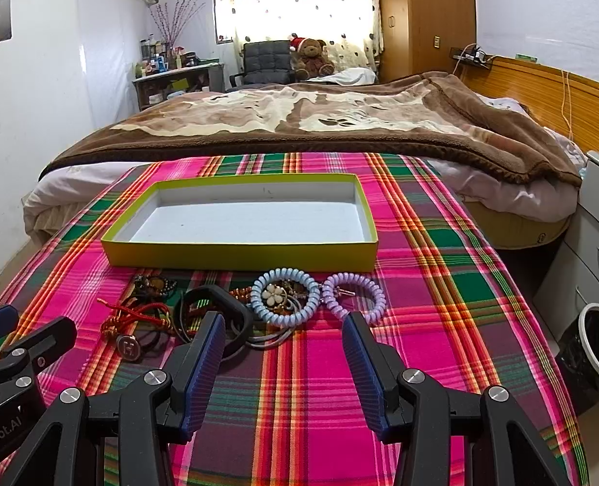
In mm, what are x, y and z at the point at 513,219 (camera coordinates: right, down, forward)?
(584, -63, 661)

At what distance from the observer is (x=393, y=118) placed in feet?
3.658

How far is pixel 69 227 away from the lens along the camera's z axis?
34.4 cm

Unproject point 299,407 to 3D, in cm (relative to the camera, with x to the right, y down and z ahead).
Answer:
(0.1, 10.2, 16.6)

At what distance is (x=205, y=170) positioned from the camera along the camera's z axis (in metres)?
0.487

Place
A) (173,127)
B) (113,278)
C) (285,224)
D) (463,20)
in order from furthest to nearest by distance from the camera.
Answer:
(463,20) > (173,127) > (285,224) > (113,278)

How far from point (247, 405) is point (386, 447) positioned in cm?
9.0

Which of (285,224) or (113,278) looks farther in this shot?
(285,224)

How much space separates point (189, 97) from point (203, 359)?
1824 mm

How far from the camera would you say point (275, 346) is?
0.682ft

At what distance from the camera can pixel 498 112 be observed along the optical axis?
825mm

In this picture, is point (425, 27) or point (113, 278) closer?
point (113, 278)

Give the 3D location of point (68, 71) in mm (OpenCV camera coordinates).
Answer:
(-1426, -1094, 1212)

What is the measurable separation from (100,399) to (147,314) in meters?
0.179

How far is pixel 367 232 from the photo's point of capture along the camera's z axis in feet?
0.968

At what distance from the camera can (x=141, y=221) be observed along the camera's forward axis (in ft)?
1.128

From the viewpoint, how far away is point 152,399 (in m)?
0.063

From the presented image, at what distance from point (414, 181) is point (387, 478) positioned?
39.7cm

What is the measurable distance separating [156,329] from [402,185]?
36.8cm

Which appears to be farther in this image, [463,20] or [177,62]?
[177,62]

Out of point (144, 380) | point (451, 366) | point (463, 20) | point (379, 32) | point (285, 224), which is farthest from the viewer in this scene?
point (379, 32)

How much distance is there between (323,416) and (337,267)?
0.137 metres

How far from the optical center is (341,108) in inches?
47.80
